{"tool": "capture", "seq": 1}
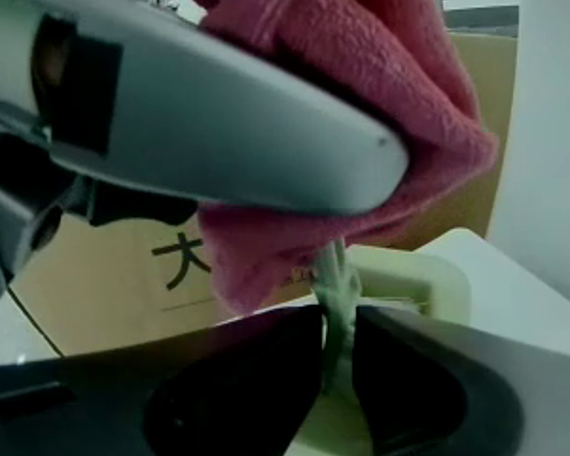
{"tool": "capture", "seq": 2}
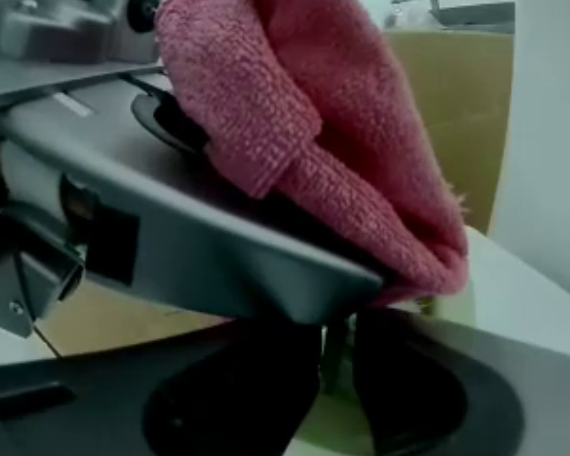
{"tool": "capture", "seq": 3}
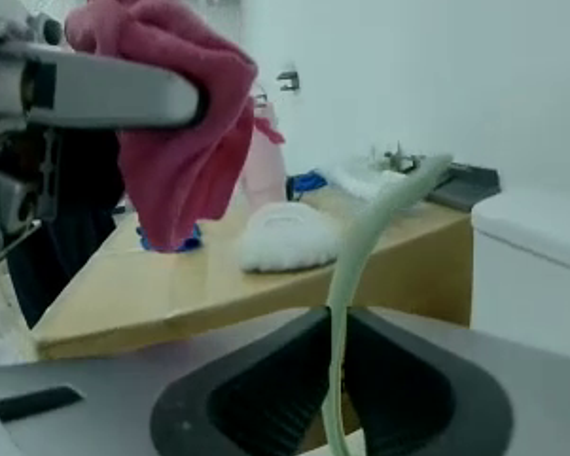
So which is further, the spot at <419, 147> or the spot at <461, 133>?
spot at <419, 147>
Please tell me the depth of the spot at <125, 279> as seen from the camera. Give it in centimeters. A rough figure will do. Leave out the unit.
52
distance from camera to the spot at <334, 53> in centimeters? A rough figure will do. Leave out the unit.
107
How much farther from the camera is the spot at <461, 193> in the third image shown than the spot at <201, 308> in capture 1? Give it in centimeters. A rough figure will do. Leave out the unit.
9
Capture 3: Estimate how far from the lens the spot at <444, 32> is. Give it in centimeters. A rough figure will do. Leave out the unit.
49
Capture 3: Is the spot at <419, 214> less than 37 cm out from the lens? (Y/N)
N
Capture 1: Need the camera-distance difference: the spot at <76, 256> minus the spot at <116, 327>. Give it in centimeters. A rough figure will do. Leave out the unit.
-7
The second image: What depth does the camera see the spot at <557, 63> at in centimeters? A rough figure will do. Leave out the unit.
15
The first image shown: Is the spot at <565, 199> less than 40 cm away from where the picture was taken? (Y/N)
Y
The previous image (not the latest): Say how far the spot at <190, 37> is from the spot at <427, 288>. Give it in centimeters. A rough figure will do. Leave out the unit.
10
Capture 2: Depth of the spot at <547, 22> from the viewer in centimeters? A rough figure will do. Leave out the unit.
14
